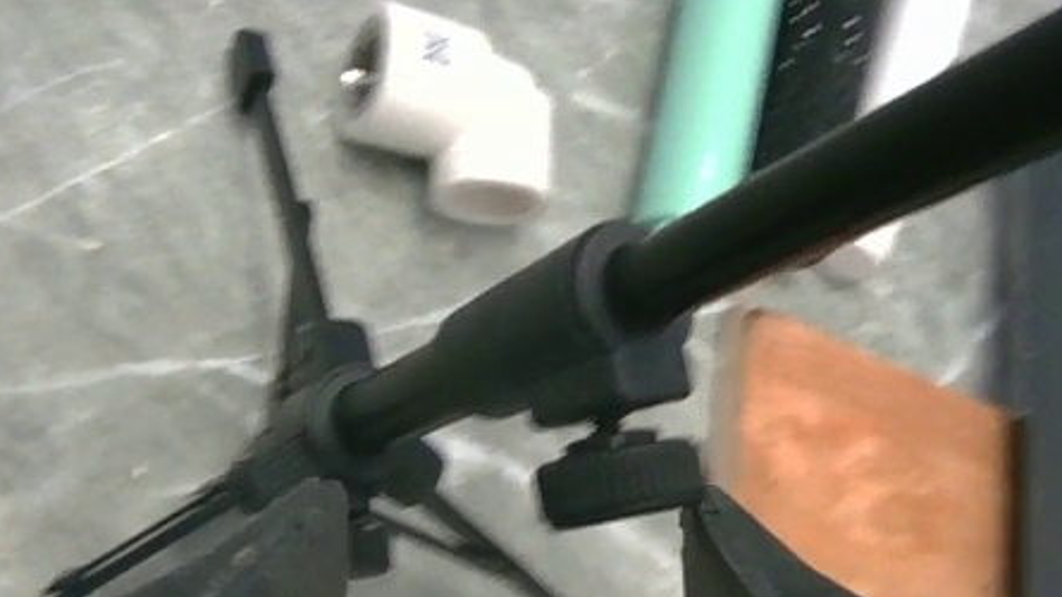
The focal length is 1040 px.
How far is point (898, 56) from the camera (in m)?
0.402
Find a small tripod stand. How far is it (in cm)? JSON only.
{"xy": [323, 345], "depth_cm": 20.8}
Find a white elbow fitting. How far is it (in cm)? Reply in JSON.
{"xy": [442, 103], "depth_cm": 27.2}
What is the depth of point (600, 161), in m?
0.340
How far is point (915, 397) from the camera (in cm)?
38.1
